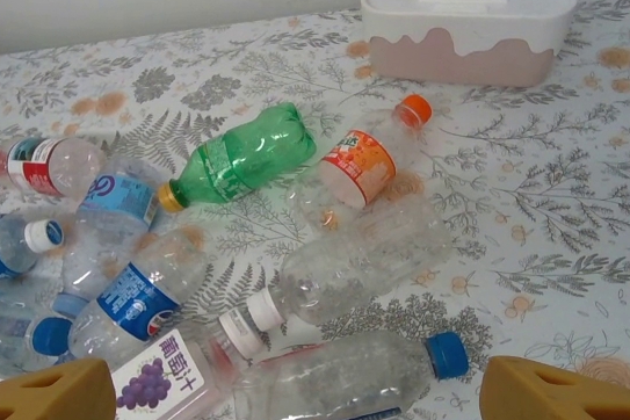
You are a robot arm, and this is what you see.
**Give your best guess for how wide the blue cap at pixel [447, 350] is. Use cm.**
2.2

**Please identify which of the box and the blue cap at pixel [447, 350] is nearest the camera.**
blue cap

